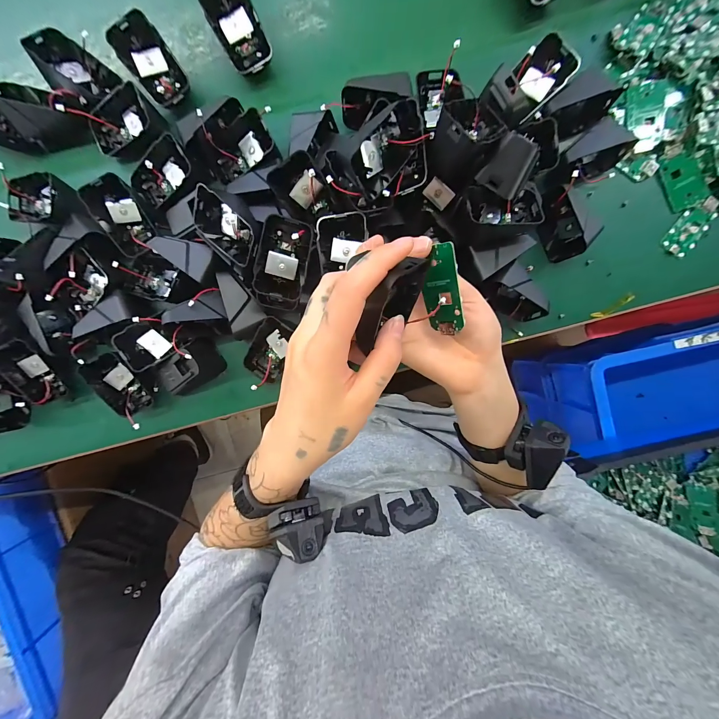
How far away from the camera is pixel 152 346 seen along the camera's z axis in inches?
12.78

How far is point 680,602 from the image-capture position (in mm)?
173

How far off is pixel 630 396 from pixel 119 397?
32.72 inches

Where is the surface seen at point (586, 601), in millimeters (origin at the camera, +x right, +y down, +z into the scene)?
(132, 140, 177)

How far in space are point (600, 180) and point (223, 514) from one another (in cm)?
50.6

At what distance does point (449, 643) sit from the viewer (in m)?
0.163

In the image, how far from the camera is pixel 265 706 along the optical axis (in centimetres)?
15.3

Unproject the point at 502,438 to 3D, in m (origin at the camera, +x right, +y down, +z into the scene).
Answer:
(0.131, 0.073, 0.280)

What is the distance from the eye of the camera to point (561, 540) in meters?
0.233

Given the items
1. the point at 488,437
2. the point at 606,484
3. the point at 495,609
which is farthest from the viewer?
the point at 606,484

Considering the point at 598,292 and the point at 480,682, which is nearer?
the point at 480,682

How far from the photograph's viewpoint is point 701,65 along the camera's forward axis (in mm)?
296

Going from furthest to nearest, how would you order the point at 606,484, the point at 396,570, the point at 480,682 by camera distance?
1. the point at 606,484
2. the point at 396,570
3. the point at 480,682

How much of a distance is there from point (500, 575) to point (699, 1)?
1.861ft

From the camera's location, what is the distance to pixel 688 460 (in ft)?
1.520

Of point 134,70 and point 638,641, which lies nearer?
point 638,641

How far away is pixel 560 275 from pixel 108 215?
48.0 centimetres

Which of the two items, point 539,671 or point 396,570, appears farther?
point 396,570

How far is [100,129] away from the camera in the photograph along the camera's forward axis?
1.041 ft

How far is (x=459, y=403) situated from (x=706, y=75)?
40.2 centimetres

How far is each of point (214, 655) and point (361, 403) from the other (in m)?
0.187

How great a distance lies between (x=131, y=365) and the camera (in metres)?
0.310

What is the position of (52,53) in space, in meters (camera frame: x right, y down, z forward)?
(-0.292, -0.291, 0.290)
